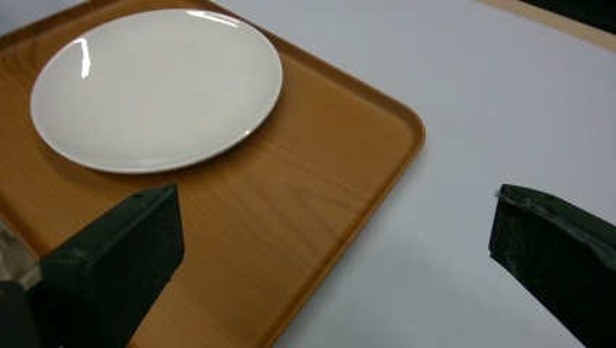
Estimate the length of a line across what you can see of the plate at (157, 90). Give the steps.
Real size ≈ 20.0 cm
Opposite edges: (32, 116), (281, 66)
Size in pixels = √((281 - 32)² + (116 - 66)²) = 254 px
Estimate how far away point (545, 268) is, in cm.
7.1
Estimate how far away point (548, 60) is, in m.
0.340
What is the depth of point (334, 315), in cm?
19.2
